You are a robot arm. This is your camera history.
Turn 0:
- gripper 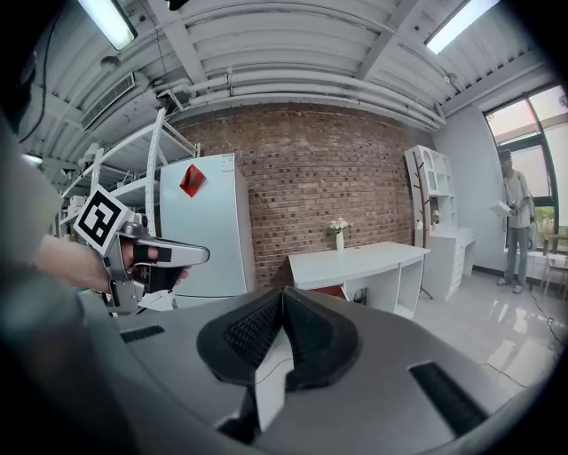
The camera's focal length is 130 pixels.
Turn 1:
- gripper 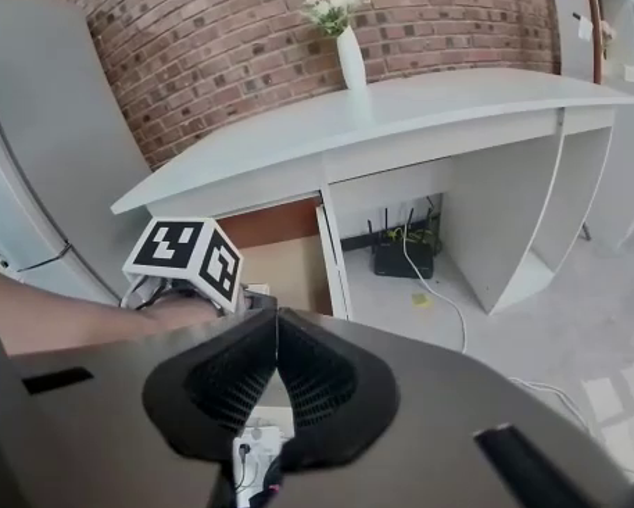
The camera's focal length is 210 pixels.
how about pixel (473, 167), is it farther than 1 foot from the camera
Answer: yes
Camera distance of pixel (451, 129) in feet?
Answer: 0.8
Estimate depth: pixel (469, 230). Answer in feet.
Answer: 2.4
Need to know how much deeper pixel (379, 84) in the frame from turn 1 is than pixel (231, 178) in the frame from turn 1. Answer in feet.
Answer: 0.9
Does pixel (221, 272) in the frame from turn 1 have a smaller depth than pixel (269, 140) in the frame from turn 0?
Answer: yes
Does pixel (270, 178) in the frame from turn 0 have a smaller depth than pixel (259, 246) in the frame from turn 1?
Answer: no
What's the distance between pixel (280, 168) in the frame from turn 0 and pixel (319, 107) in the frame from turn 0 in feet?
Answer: 3.2
